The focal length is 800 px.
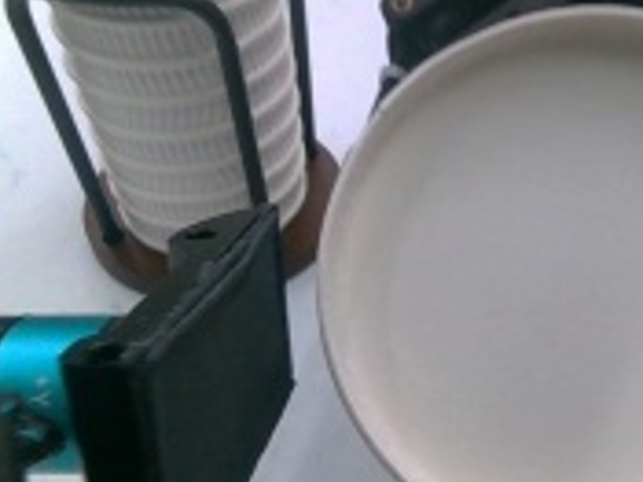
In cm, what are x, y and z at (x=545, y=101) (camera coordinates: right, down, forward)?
(2.4, -1.5, 8.3)

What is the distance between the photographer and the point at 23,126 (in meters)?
0.423

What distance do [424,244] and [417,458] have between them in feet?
0.071

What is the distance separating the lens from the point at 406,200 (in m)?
0.084

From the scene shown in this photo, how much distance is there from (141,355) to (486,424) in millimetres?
33

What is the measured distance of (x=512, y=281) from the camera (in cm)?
8.0

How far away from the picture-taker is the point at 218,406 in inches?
3.29

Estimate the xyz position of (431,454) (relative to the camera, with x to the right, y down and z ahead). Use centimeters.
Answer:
(1.1, 2.1, 7.9)

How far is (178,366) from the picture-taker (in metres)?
0.078

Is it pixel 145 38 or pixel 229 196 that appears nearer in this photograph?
pixel 145 38

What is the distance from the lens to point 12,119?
16.88 inches

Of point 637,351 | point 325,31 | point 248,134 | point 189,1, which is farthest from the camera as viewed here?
point 325,31

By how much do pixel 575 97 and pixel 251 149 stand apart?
215mm

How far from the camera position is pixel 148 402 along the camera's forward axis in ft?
0.245

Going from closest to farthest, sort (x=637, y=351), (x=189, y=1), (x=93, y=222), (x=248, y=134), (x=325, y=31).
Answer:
(x=637, y=351), (x=189, y=1), (x=248, y=134), (x=93, y=222), (x=325, y=31)

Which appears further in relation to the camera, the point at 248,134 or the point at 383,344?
the point at 248,134

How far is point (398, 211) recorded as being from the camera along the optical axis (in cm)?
8.4

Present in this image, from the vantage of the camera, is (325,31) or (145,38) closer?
(145,38)

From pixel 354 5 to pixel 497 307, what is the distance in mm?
438

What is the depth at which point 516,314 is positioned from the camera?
0.080 m

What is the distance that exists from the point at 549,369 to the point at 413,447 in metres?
0.016

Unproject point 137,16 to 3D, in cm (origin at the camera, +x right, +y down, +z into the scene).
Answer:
(-5.4, -6.9, 26.1)

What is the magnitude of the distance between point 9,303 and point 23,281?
0.012 m
